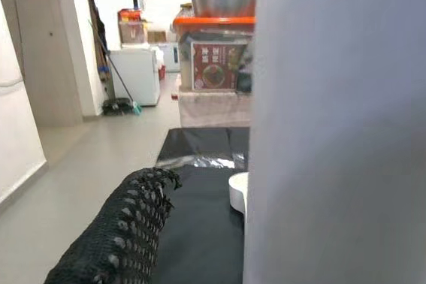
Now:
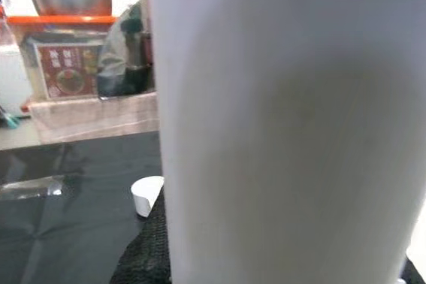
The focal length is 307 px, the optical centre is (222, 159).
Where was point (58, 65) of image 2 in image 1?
[207, 61]
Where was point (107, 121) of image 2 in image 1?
[239, 114]
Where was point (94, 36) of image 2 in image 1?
[240, 36]
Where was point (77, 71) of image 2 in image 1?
[220, 67]
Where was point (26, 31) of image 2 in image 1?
[187, 30]
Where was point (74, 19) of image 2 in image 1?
[227, 20]
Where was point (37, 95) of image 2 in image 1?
[185, 86]
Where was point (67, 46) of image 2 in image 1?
[217, 44]
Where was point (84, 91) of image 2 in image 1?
[223, 85]
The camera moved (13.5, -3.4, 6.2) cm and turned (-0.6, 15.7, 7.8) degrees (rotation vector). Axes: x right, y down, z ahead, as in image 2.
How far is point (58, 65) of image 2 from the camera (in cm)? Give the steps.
Same point in image 1: (207, 61)
Lens distortion: small
With the camera's turn undone = (207, 61) rotated by (0.6, -15.7, -7.8) degrees = (105, 61)
Shift in x = 105 − 58 = 47 px
Pixels from centre = 105 − 222 = -117 px
Depth = (focal length × move right − pixels from centre × move ahead) / shift = (307 × 13.5 − (-117) × 6.2) / 47 = (4144.5 − (-725.4)) / 47 = 4869.9 / 47 = 103.6 cm
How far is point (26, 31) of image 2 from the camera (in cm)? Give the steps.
Same point in image 1: (187, 30)
Lens distortion: small
With the camera's turn undone = (187, 30) rotated by (0.6, -15.7, -7.8) degrees = (77, 28)
Shift in x = 77 − 26 = 51 px
Pixels from centre = 77 − 222 = -145 px
Depth = (focal length × move right − pixels from centre × move ahead) / shift = (307 × 13.5 − (-145) × 6.2) / 51 = (4144.5 − (-899)) / 51 = 5043.5 / 51 = 98.9 cm
